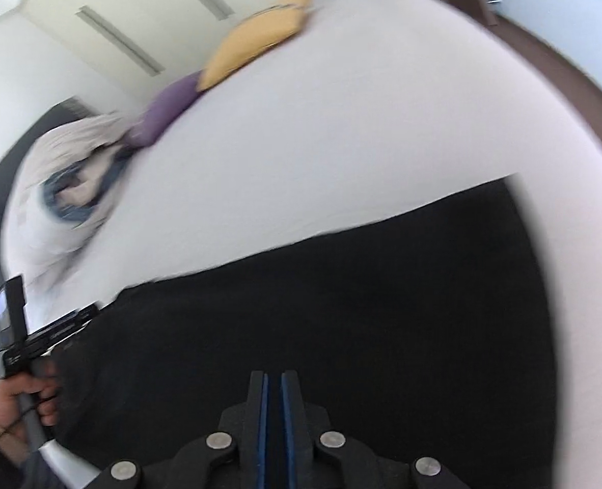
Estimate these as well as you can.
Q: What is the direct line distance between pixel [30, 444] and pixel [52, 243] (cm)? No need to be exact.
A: 75 centimetres
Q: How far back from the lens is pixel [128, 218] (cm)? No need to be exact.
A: 63 centimetres
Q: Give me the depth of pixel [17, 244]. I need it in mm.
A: 744 millimetres
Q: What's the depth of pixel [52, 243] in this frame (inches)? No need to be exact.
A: 30 inches
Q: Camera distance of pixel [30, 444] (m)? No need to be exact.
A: 0.21 metres
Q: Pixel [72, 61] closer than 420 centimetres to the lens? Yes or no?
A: yes
